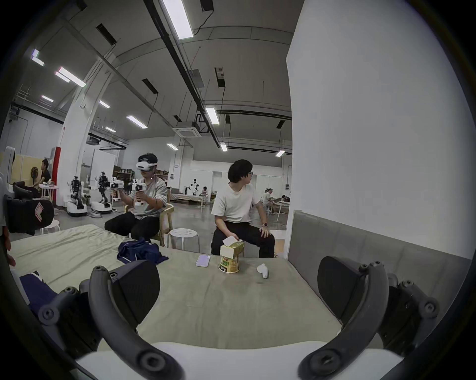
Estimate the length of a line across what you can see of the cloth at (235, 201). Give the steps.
Physical span ≈ 37.2 cm
Edge pixels: (217, 192), (250, 208)
Apparent span = √((250 - 217)² + (208 - 192)²) = 37 px
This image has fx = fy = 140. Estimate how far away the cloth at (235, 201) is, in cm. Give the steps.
Depth = focal length × physical span / apparent span = 140 × 37.2 / 37 = 140.8 cm
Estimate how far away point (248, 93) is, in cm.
536.4
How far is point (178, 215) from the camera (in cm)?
473.7
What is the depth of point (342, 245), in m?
0.43
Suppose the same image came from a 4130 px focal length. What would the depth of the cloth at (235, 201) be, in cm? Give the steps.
Depth = focal length × physical span / apparent span = 4130 × 37.2 / 37 = 4152.3 cm
